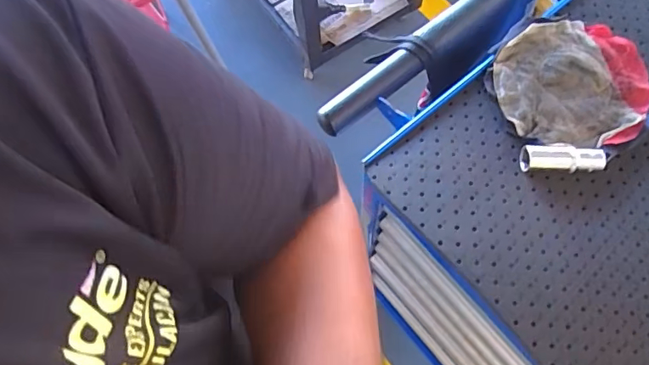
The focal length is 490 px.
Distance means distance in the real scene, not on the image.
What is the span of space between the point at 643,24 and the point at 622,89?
10.9 centimetres

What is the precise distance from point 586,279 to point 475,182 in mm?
132

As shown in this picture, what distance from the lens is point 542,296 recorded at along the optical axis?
0.429 metres

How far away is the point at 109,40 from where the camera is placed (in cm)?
18.0

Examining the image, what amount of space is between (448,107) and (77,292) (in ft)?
1.369

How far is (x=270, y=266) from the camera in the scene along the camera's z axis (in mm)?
287

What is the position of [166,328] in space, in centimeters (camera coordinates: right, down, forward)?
(-6.4, 5.9, 21.3)

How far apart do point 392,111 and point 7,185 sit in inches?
17.78

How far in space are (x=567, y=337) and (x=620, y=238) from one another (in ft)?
0.374

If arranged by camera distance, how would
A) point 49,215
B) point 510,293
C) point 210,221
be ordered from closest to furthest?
point 49,215
point 210,221
point 510,293

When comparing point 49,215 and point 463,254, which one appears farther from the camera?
point 463,254

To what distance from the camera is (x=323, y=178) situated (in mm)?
307

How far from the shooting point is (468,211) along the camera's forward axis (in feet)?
1.508

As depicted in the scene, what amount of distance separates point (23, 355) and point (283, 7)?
1641 millimetres

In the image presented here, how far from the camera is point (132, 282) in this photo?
20.5 centimetres

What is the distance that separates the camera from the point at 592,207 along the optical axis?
18.41 inches

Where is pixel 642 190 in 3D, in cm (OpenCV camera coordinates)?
(32.3, 0.8, 47.5)

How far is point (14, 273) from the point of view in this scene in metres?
0.165

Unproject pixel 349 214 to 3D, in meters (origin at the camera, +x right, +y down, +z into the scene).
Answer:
(0.017, 0.019, 0.309)

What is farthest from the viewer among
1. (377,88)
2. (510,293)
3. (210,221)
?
(377,88)

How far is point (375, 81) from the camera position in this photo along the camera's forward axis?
0.564 meters
